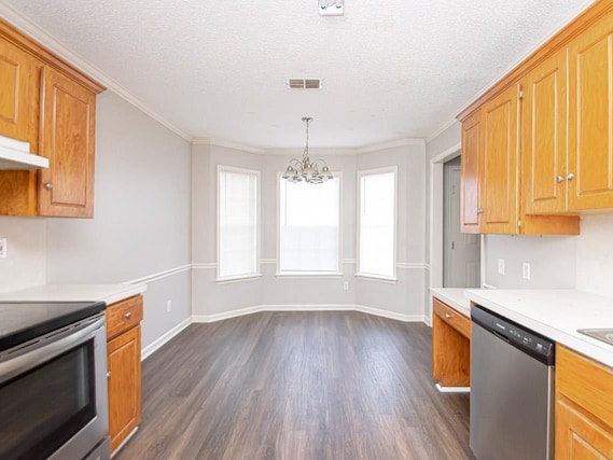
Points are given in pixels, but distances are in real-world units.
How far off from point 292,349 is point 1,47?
3.23 m

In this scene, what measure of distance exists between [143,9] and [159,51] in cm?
45

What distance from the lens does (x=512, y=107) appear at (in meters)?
2.02

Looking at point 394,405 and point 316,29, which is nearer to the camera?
point 316,29

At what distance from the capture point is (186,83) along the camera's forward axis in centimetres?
282

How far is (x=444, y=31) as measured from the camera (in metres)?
2.00

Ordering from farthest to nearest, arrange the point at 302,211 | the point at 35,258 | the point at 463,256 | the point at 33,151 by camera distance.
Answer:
the point at 302,211 → the point at 463,256 → the point at 35,258 → the point at 33,151

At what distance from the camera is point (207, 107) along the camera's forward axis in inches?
133

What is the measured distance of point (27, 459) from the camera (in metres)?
1.32

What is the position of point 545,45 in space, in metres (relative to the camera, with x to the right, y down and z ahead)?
(1.29, -0.99, 1.69)

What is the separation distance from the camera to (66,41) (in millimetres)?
2246

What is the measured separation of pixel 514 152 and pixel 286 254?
3762 millimetres

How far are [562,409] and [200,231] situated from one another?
167 inches

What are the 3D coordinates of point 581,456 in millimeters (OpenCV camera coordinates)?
(990, 814, 1123)

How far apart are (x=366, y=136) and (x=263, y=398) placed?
3.39 m

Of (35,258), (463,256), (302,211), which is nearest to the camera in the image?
(35,258)

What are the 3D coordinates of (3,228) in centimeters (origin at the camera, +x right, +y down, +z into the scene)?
(-182, -1, 202)

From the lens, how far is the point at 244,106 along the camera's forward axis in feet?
10.9

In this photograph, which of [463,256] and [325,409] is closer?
[325,409]

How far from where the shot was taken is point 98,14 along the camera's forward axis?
194cm

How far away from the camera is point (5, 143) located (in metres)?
1.46

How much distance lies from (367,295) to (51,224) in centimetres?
400
